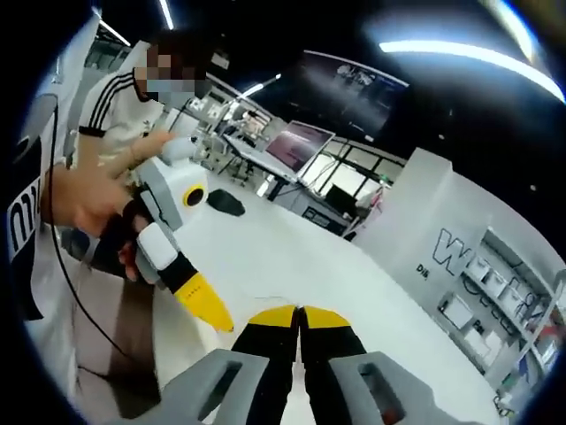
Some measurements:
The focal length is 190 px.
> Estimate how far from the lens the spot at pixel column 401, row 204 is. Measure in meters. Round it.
2.50
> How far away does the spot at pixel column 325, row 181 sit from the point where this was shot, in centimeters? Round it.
458
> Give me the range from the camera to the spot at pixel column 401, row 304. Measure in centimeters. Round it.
64
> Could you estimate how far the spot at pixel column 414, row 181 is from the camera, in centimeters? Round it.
244
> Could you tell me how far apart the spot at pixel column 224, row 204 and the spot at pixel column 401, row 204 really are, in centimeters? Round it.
278
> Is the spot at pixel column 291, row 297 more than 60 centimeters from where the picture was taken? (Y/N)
N
